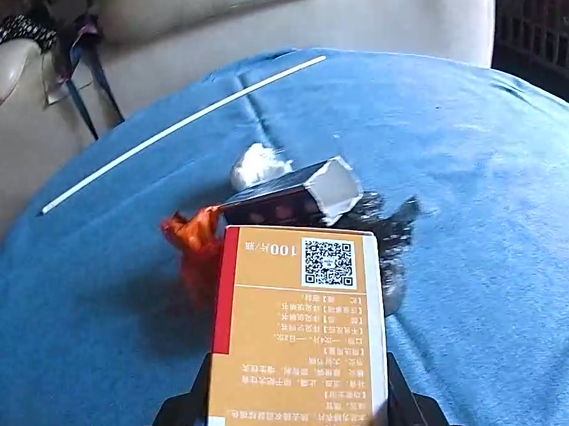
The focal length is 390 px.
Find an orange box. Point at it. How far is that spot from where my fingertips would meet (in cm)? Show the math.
Where the fingertips would meet: pixel (294, 364), depth ≈ 13.1 cm
Orange box: pixel (300, 368), depth ≈ 9.7 cm
Forward = object depth − fingertip depth = 9.7 − 13.1 = -3.4 cm
Right of the fingertips ≈ 0.2 cm
Down from the fingertips ≈ -0.8 cm
Straight-line distance = √(forward² + right² + down²) = √((-3.4)² + 0.2² + (-0.8)²) = 3.5 cm
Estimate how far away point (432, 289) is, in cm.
28.5
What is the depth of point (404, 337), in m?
0.261
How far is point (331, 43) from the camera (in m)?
0.725
